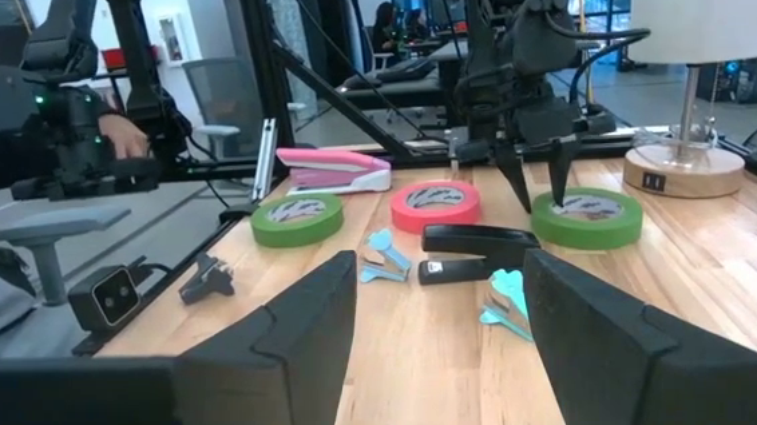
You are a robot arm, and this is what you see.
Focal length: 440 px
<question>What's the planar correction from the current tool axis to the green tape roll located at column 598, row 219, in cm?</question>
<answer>20.1 cm right / 13.6 cm down.</answer>
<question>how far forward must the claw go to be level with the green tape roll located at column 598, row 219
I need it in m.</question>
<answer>0.334 m.</answer>
